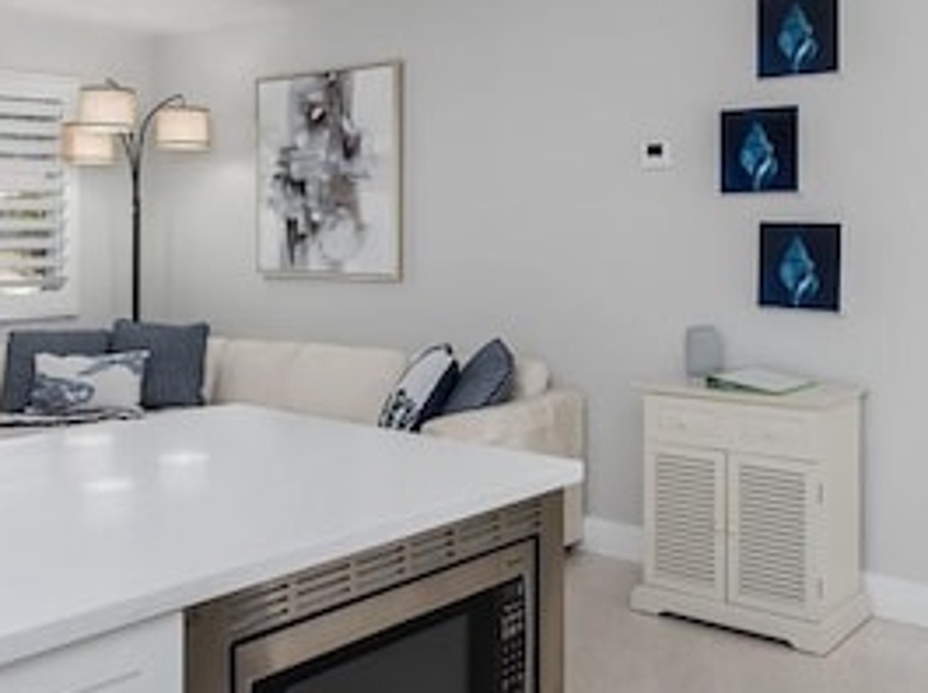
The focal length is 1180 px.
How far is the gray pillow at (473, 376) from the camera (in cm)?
453.5
